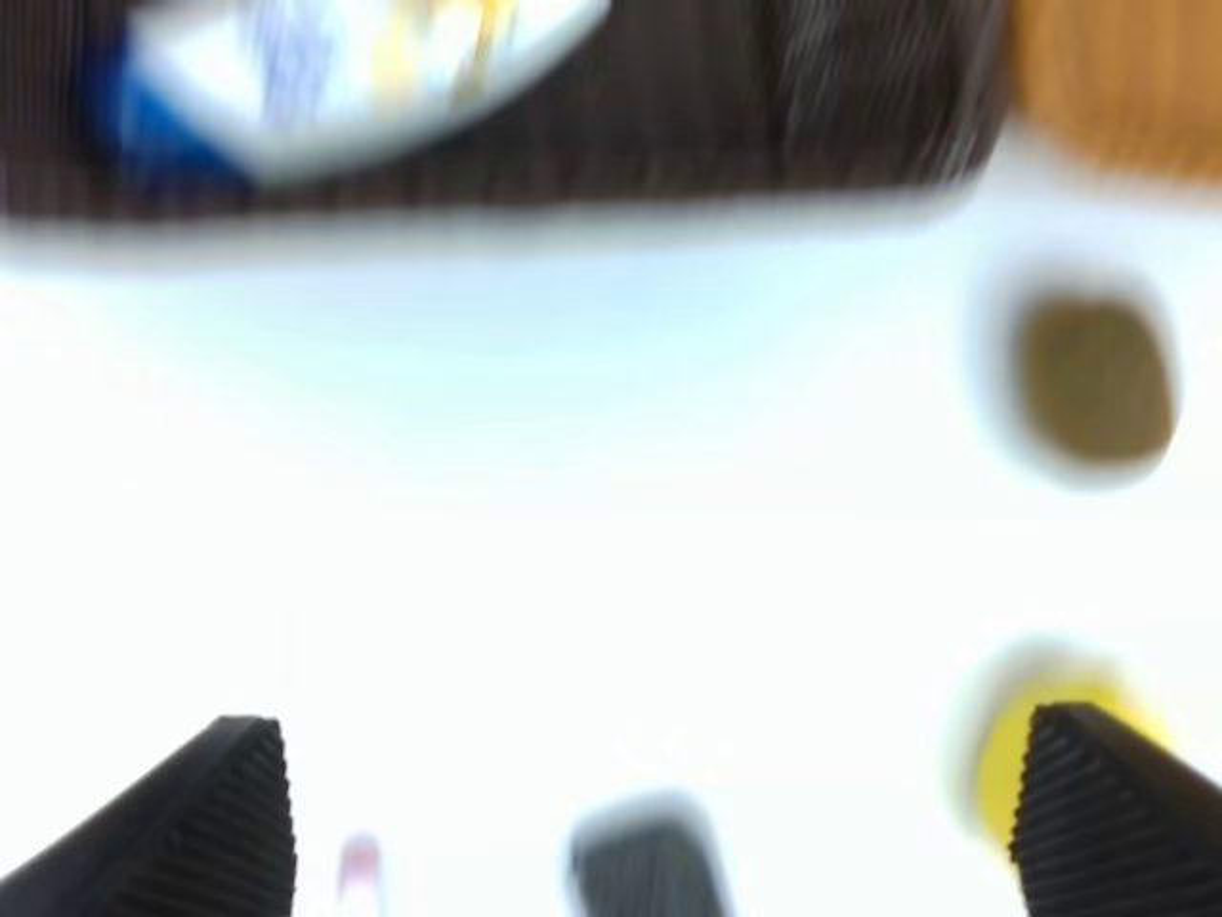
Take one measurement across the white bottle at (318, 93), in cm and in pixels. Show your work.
True size ≈ 13.0 cm
Endpoints: (92, 93), (522, 93)
Apparent size = 522 − 92 = 430 px
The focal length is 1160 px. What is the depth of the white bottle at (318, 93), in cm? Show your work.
Depth = focal length × true size / apparent size = 1160 × 13.0 / 430 = 35.1 cm
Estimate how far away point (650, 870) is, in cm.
40.9
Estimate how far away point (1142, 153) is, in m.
0.421
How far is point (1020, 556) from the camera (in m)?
0.447
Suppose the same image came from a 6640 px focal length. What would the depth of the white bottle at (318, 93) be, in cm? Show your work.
Depth = focal length × true size / apparent size = 6640 × 13.0 / 430 = 200.7 cm
